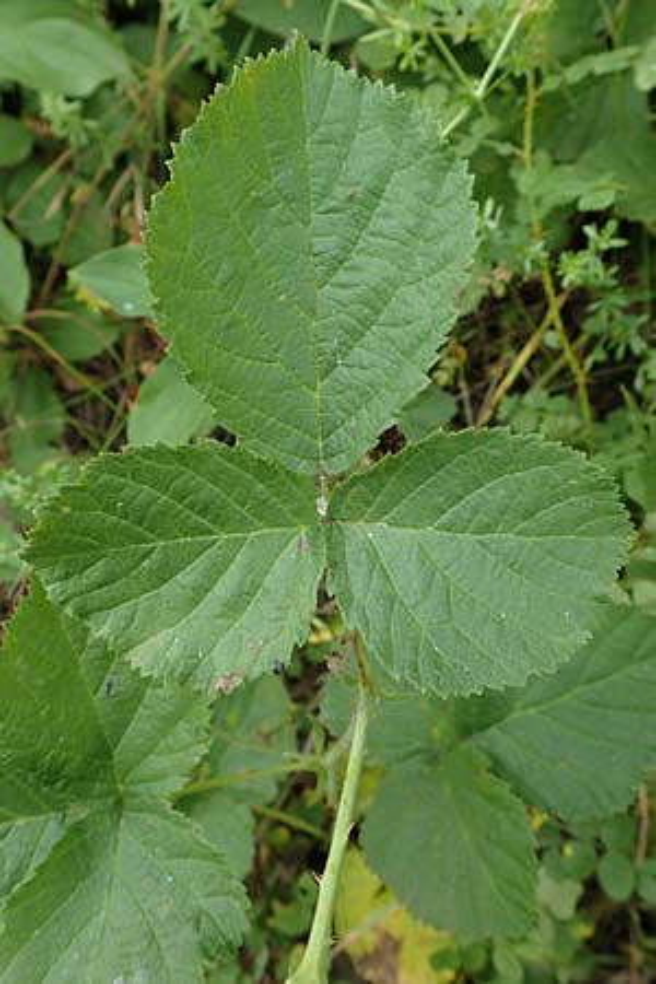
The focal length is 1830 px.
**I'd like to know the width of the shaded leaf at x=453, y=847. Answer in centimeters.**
6 cm

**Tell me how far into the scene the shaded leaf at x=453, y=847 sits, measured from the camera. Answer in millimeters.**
486 mm

